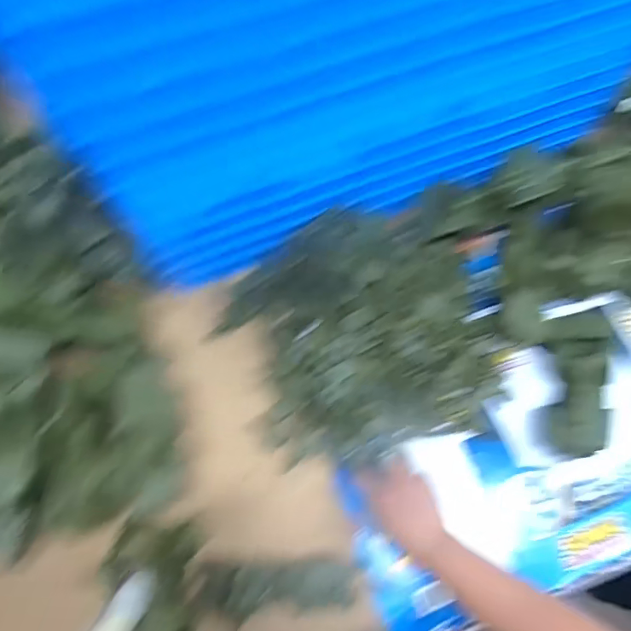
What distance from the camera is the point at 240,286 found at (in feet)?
2.113

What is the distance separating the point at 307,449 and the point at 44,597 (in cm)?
41.7

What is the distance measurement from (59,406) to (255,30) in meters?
0.417

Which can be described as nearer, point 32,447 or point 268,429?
point 32,447

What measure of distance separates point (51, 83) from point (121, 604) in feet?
1.193

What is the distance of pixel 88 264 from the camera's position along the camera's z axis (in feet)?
2.062

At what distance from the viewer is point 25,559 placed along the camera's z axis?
1.660 ft

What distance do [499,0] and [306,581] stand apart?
2.002 ft

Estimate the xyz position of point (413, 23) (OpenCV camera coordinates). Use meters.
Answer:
(0.097, -0.272, 0.492)

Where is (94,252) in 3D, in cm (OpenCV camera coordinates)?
(-26.0, -6.8, 62.5)

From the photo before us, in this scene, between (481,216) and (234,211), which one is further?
(481,216)

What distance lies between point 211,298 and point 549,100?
18.80 inches

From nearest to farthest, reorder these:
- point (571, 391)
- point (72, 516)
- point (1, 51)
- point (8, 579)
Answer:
point (1, 51), point (72, 516), point (571, 391), point (8, 579)

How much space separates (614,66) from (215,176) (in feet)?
1.577

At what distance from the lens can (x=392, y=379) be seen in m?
0.550

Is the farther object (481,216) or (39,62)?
(481,216)

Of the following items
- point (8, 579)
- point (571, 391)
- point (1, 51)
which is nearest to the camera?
point (1, 51)

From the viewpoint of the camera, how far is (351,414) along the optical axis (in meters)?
0.553

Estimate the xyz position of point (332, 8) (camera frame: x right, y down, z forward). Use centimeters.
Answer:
(1.9, -26.5, 46.7)

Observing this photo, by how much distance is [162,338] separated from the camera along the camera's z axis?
0.622 meters

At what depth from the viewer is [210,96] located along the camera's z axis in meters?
0.456

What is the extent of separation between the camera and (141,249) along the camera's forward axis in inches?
22.65

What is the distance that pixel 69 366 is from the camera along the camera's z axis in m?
0.568
